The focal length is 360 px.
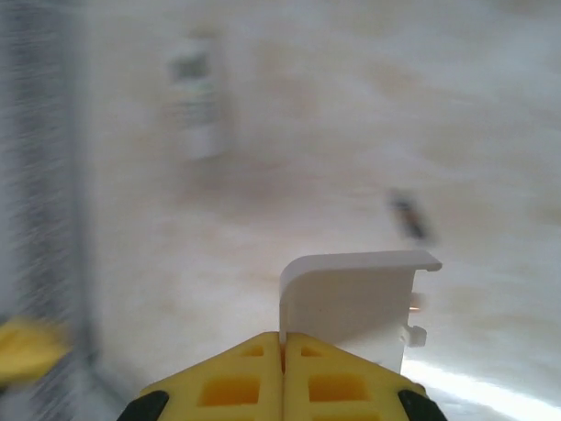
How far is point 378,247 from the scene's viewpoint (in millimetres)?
290

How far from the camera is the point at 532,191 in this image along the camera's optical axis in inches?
8.59

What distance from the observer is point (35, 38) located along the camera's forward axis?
2.178 feet

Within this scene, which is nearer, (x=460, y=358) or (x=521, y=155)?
(x=521, y=155)

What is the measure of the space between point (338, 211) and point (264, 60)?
6.61 inches

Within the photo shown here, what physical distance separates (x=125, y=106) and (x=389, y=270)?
57.5 cm

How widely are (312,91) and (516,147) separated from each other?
0.168 m

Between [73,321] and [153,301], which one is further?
[73,321]

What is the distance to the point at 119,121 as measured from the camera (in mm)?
583

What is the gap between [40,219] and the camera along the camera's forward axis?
2.251ft

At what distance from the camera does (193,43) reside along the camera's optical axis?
1.414 ft

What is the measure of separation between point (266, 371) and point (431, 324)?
23.3 cm

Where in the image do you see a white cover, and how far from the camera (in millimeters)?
(348, 299), 94 millimeters

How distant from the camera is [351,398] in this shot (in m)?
0.071

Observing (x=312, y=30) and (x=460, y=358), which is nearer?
(x=460, y=358)

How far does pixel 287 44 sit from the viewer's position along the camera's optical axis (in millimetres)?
336

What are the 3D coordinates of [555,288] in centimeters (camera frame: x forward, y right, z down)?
(21.4, 16.5, 4.7)

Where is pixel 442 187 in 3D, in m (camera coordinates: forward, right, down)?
(0.254, 0.114, -0.016)
